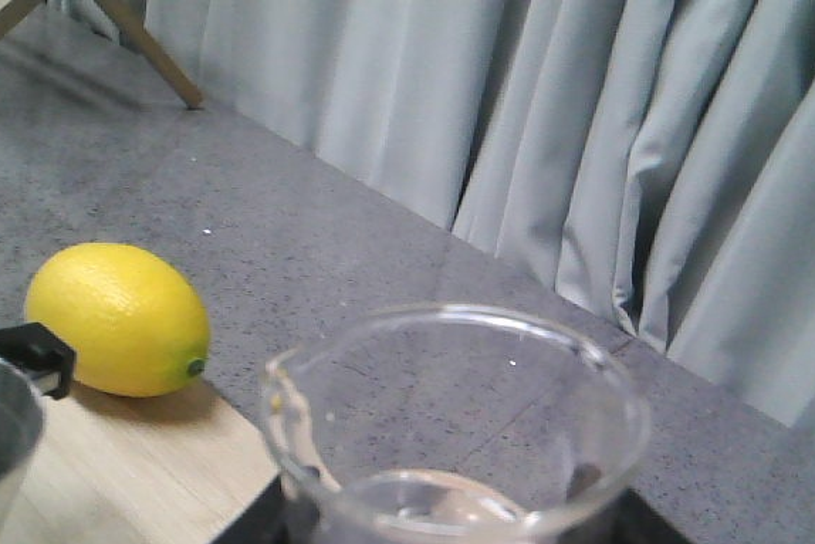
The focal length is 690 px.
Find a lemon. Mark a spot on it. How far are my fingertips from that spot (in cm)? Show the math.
Where the fingertips would meet: at (456, 514), depth ≈ 11.7 cm
Lemon: at (129, 316), depth ≈ 29.3 cm
Ahead = object depth - fingertip depth = 29.3 - 11.7 = 17.6 cm
Right of the fingertips ≈ -13.6 cm
Down from the fingertips ≈ -3.6 cm
Distance = sqrt(ahead^2 + right^2 + down^2) = sqrt(17.6^2 + (-13.6)^2 + (-3.6)^2) = 22.5 cm
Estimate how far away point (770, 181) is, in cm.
48.5
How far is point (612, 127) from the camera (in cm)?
53.2
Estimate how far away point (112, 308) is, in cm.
29.3
